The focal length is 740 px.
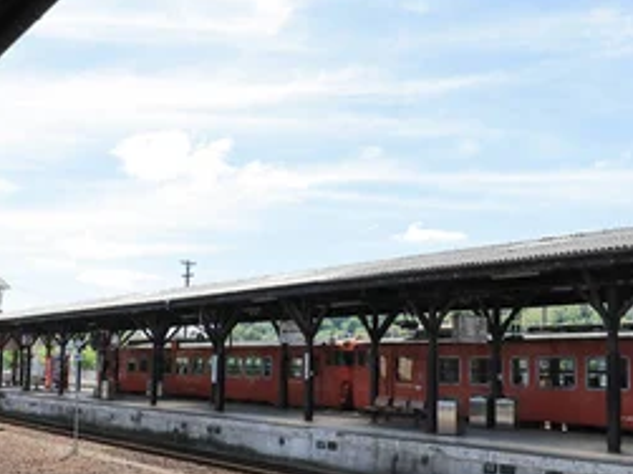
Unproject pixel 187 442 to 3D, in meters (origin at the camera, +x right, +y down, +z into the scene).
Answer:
(-3.89, 6.25, 21.82)

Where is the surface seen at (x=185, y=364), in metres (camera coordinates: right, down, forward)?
(-5.70, 5.62, 31.71)

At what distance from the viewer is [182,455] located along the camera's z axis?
18.0 metres

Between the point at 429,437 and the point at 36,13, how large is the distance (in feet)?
41.9

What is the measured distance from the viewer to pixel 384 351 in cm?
2304

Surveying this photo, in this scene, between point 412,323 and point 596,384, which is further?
point 412,323

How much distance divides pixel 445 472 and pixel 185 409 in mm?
12262

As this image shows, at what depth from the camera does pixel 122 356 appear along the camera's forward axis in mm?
35621

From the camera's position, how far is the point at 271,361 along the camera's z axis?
90.4 ft

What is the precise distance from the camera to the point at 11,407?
108 ft

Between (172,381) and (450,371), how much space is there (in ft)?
53.2

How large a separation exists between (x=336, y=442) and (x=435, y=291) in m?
4.29

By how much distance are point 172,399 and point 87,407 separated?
4617 millimetres

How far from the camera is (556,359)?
18695 millimetres

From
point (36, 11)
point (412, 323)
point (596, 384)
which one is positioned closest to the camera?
point (36, 11)

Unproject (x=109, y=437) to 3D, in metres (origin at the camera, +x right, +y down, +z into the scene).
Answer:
(-6.45, 6.29, 22.51)

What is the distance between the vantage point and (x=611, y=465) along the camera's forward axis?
12270mm

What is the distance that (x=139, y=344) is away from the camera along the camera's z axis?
3483 centimetres

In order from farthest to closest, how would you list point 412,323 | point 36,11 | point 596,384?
point 412,323, point 596,384, point 36,11

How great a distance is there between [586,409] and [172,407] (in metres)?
14.6

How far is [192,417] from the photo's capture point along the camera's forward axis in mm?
21930
